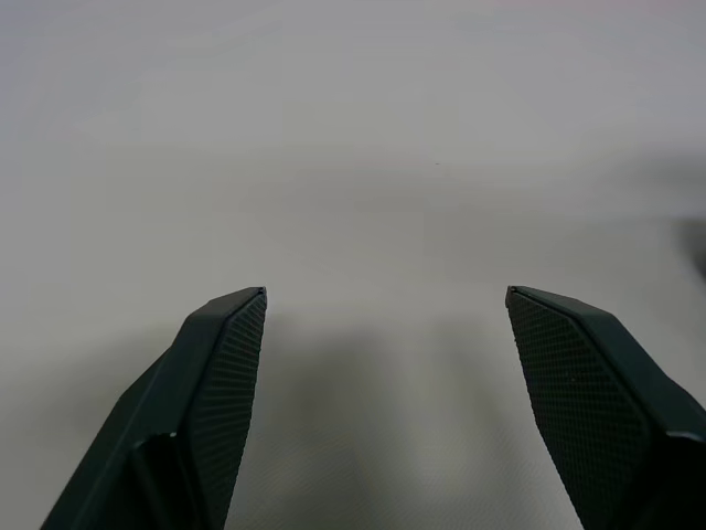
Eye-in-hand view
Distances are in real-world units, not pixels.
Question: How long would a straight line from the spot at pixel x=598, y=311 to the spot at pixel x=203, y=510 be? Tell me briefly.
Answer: Best guess: 7.1 cm.

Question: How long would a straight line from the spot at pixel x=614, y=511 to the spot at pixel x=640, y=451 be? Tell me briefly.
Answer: Best guess: 1.2 cm.

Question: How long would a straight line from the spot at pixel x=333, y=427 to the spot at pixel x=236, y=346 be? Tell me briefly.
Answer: Best guess: 4.3 cm.

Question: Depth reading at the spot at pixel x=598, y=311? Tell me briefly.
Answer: 7.5 cm from the camera.

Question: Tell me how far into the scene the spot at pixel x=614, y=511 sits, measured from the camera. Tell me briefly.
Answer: 6.3 cm or so.

